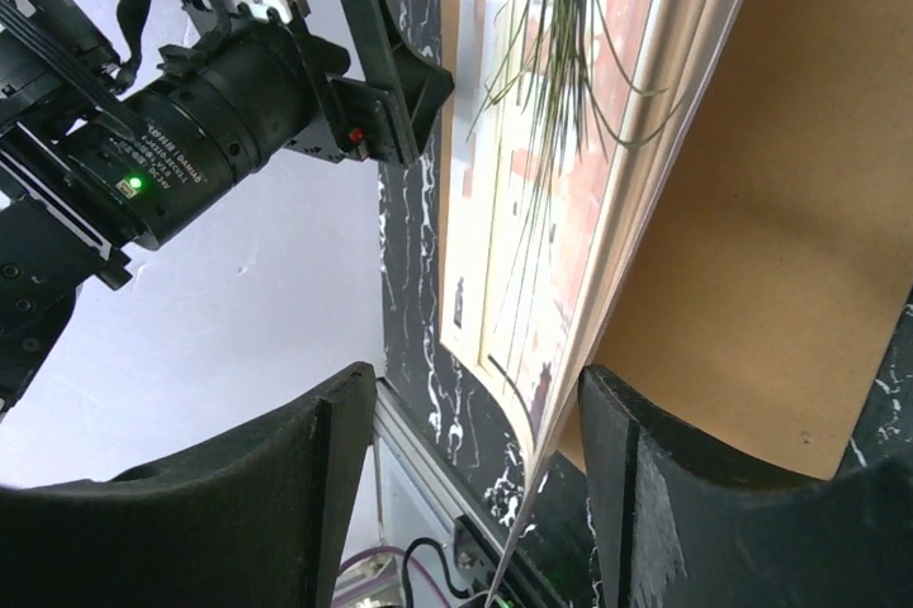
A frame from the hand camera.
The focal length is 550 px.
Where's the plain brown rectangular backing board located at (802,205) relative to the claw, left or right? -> right
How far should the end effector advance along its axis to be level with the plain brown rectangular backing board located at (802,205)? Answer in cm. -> about 6.8 cm
